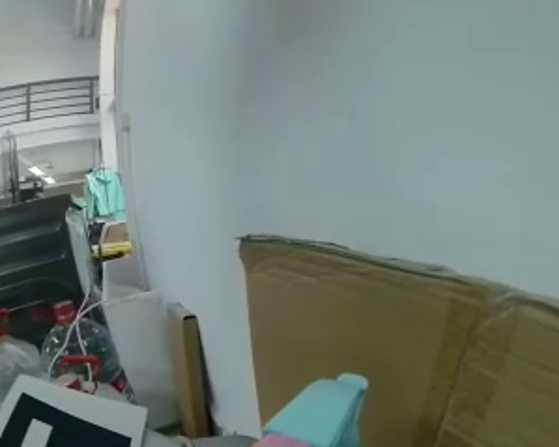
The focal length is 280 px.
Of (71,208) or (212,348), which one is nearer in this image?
(212,348)

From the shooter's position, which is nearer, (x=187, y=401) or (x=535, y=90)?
(x=535, y=90)

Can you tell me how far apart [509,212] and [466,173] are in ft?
0.115

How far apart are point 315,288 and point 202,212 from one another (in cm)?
36.3

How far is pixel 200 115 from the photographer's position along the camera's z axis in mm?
523

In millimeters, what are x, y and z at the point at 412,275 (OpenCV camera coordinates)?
(86, 30, 168)

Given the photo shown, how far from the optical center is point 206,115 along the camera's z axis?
500 millimetres

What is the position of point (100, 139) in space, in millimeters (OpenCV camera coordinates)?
(-3835, -1995, 5886)

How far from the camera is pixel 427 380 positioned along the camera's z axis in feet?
0.495

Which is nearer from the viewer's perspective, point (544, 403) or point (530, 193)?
point (544, 403)

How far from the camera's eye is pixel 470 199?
15.1 cm

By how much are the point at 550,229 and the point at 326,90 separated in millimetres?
207

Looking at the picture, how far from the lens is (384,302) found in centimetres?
18.6

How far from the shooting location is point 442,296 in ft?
0.487

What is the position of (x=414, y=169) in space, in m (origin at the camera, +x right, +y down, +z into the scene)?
(0.089, -0.041, 0.184)

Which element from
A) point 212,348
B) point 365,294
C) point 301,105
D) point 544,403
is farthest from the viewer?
point 212,348

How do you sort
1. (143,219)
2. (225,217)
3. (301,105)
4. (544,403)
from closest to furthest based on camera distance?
1. (544,403)
2. (301,105)
3. (225,217)
4. (143,219)

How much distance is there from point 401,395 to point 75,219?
1206mm

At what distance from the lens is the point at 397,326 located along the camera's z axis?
175mm

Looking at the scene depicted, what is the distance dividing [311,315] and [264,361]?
0.513 feet

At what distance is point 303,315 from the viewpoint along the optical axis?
0.889 ft

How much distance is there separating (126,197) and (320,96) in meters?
1.709

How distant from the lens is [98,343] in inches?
31.61
